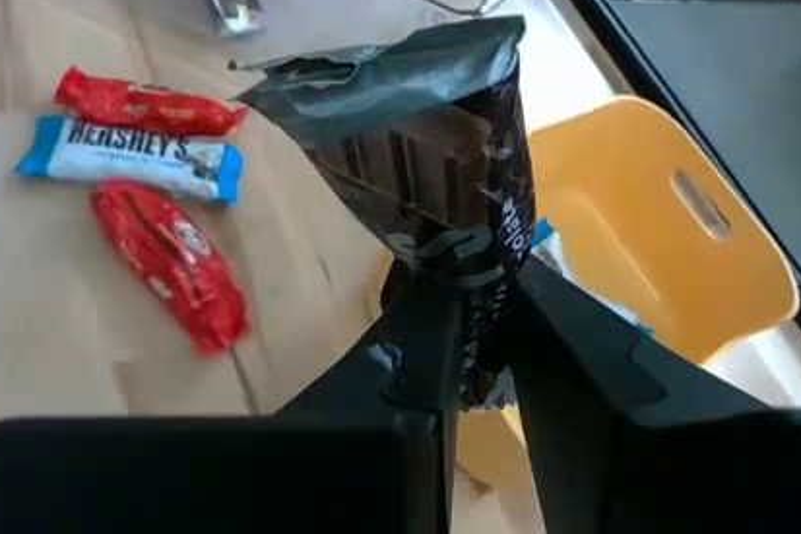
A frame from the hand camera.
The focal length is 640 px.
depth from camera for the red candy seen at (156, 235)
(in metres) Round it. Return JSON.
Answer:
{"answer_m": 0.27}
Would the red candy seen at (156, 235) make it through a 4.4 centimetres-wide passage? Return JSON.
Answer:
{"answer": true}
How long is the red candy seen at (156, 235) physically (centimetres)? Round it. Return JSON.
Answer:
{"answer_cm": 9}
